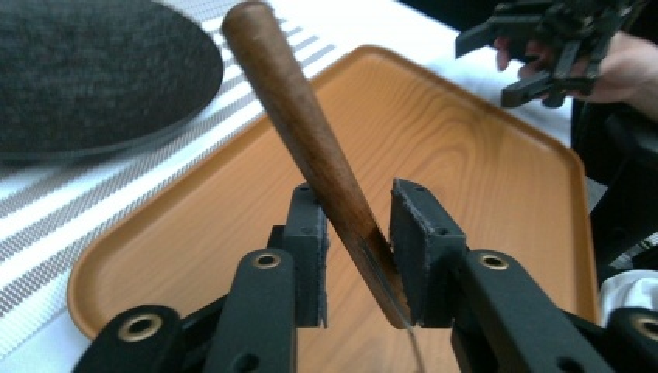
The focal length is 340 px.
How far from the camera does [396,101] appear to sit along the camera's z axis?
0.339 meters

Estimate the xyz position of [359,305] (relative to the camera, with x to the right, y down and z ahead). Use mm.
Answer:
(17, 67, 189)

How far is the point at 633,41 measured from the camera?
1.060 feet

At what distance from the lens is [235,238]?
7.68 inches

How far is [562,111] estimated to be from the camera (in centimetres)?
44.4

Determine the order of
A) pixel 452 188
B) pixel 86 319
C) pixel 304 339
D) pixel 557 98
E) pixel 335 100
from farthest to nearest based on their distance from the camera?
pixel 557 98
pixel 335 100
pixel 452 188
pixel 304 339
pixel 86 319

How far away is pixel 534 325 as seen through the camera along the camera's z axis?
0.052 meters

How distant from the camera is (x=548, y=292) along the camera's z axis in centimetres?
23.4

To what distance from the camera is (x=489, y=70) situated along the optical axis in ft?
1.523

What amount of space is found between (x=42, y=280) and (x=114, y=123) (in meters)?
0.101

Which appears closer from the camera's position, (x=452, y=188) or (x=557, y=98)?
(x=452, y=188)

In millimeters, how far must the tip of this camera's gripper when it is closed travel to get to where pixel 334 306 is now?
93

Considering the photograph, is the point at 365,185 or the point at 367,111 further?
the point at 367,111

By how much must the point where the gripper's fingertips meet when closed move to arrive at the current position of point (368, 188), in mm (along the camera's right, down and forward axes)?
(20, -6, 137)

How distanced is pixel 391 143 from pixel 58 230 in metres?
0.237

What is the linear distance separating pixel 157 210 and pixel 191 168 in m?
0.033

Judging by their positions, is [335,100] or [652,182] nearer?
[335,100]

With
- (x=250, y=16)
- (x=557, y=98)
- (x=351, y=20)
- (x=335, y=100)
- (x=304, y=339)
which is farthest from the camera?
(x=351, y=20)

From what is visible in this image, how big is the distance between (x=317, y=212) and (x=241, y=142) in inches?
6.66

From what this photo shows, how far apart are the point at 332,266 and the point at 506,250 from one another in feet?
0.454

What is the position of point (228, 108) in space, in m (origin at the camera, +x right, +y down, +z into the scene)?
(-0.081, -0.063, 0.271)

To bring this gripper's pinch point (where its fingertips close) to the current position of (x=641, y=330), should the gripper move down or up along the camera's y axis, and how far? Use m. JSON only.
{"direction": "down", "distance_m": 0.016}

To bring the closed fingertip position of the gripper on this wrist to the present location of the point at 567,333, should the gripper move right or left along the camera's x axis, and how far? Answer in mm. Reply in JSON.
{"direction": "right", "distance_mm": 26}

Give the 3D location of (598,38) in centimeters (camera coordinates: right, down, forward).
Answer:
(23.7, -13.1, 29.5)

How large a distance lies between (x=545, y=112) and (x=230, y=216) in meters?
0.419

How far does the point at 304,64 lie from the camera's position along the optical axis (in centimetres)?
34.8

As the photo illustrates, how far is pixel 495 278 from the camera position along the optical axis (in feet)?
0.208
